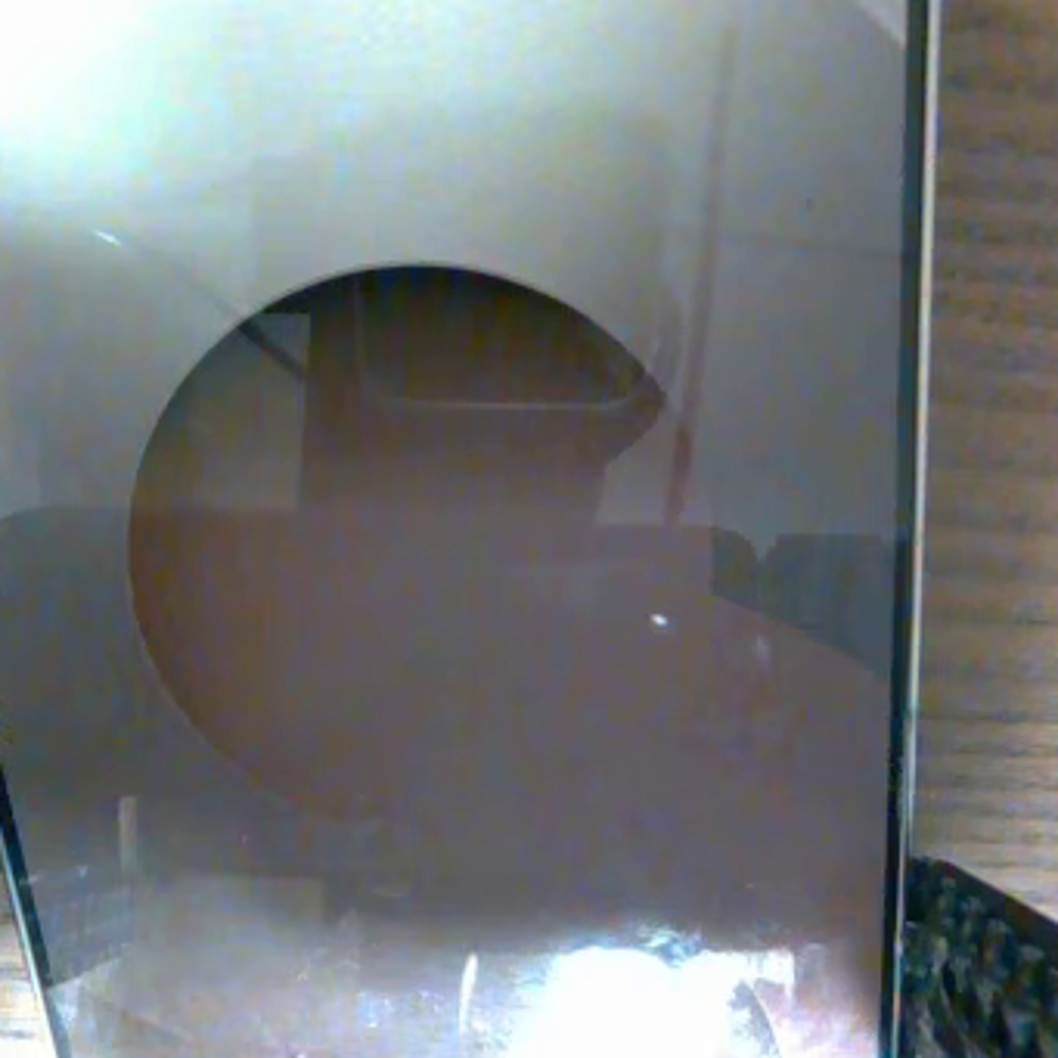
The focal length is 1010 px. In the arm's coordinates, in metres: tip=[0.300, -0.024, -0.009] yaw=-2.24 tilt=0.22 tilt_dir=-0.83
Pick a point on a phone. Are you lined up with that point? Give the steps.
Phone: at (398, 299)
Spot straight below the gripper: (407, 916)
Offset right in the image ≈ -0.001 m
Offset up in the image ≈ 0.056 m
Image right, in the arm's axes = (cos(yaw), sin(yaw)) = (cos(-2.24), sin(-2.24)) = (-0.620, -0.784)
Image up, in the arm's axes = (-sin(yaw), cos(yaw)) = (0.784, -0.620)
Move = offset right × image right + offset up × image up = -0.001 × (-0.620, -0.784) + 0.056 × (0.784, -0.620) = (0.045, -0.034) m
Target = tip + move = (0.300, -0.024) + (0.045, -0.034) = (0.345, -0.058) m
Length of the move = √(0.045² + (-0.034)²) = 0.056 m
Lined up (within 0.02 m)? 0.056 ≥ 0.02, so no
